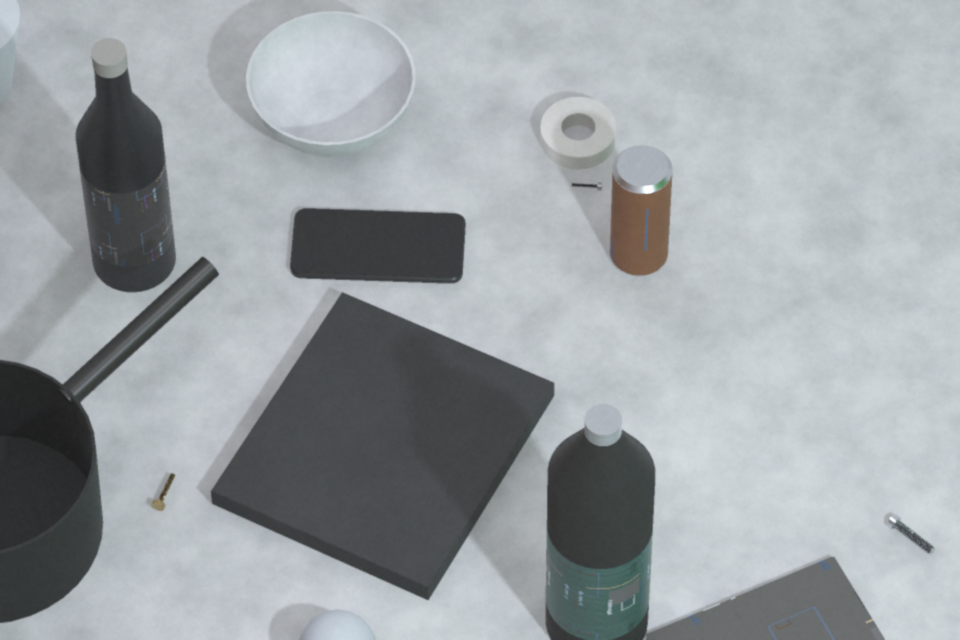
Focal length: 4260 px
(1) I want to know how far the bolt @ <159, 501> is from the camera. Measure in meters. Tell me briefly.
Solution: The depth of the bolt @ <159, 501> is 3.70 m.
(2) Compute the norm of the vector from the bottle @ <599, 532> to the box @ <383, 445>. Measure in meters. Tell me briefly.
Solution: The distance separating the bottle @ <599, 532> and the box @ <383, 445> is roughly 0.34 m.
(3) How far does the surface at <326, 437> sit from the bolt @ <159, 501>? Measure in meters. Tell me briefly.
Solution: The real-world distance between the bolt @ <159, 501> and the surface at <326, 437> is approximately 0.16 m.
